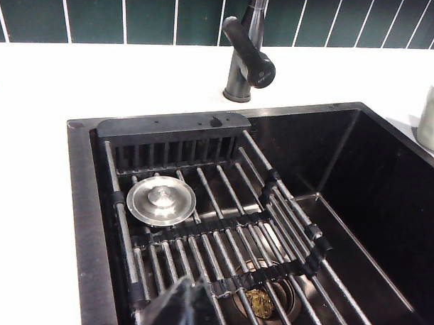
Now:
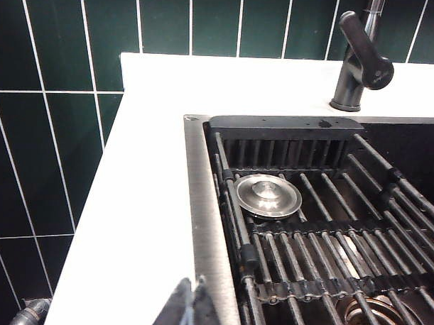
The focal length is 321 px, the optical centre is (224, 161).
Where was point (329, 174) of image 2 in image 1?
[224, 166]
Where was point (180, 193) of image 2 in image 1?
[65, 232]
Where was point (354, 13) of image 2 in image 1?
[236, 17]
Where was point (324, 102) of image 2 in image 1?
[217, 91]
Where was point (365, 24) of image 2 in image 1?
[250, 21]
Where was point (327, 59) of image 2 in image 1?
[219, 45]
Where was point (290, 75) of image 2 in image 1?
[183, 62]
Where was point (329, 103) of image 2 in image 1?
[223, 93]
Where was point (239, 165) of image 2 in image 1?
[134, 167]
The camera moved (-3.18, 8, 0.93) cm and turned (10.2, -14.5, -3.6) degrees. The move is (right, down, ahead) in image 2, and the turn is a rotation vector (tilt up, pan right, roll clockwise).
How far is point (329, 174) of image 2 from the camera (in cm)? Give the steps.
Same point in image 1: (224, 166)
Lens distortion: small
Corrected for the turn = (224, 166) rotated by (-10.2, 14.5, 3.6) degrees = (306, 228)
Parallax in y = 228 − 174 = 54 px
Pixels from centre = 228 − 161 = 67 px
Depth = (focal length × move down − pixels from centre × move ahead) ÷ parallax = (321 × 8 − 67 × 0.93) ÷ 54 = (2568 − 62.31) ÷ 54 = 2505.69 ÷ 54 = 46.4 cm
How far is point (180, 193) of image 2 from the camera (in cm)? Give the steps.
Same point in image 1: (65, 232)
Lens distortion: small
Corrected for the turn = (65, 232) rotated by (-10.2, 14.5, 3.6) degrees = (146, 278)
Parallax in y = 278 − 193 = 85 px
Pixels from centre = 278 − 161 = 117 px
Depth = (focal length × move down − pixels from centre × move ahead) ÷ parallax = (321 × 8 − 117 × 0.93) ÷ 85 = (2568 − 108.81) ÷ 85 = 2459.19 ÷ 85 = 28.9 cm
